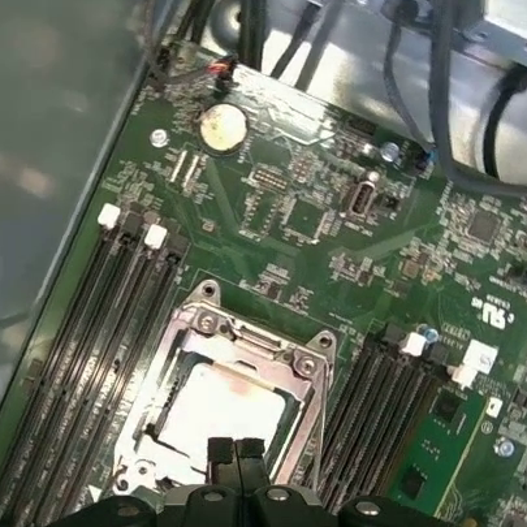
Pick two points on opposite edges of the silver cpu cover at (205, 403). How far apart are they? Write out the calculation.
True span ≈ 7.6 cm
Edge pixels: (145, 378), (306, 446)
Span in the image = √((306 - 145)² + (446 - 378)²) = 175 px
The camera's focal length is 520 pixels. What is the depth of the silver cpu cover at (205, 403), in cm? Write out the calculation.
Depth = focal length × true span / span in the image = 520 × 7.6 / 175 = 22.6 cm
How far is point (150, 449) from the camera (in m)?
0.22
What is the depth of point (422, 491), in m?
0.20
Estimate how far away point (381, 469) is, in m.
0.22
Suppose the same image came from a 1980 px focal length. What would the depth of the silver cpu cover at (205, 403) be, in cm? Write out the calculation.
Depth = focal length × true span / span in the image = 1980 × 7.6 / 175 = 86.0 cm
